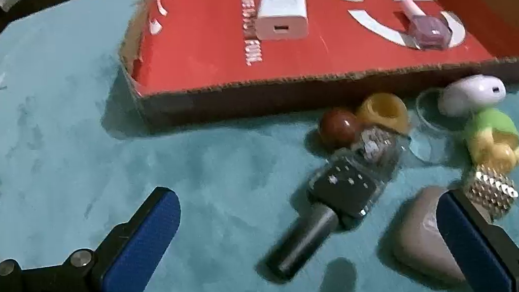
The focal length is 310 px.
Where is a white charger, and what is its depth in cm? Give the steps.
Pixel: (281, 14)
Edge pixels: (256, 16), (306, 12)
Span in pixels = √((306 - 256)² + (16 - 12)²) = 50 px
True span ≈ 4.3 cm
Distance = focal length · true span / span in pixels = 310 · 4.3 / 50 = 26.7 cm
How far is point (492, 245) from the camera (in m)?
0.069
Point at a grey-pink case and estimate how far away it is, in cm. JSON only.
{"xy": [425, 242], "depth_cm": 13.3}
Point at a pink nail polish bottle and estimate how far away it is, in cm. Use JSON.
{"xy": [428, 24], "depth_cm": 27.3}
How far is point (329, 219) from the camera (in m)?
0.145
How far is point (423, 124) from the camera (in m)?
0.212
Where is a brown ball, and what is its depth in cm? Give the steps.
Pixel: (340, 127)
Edge pixels: (319, 132), (359, 123)
Span in pixels = √((359 - 319)² + (132 - 123)²) = 41 px
True span ≈ 2.4 cm
Distance = focal length · true span / span in pixels = 310 · 2.4 / 41 = 18.1 cm
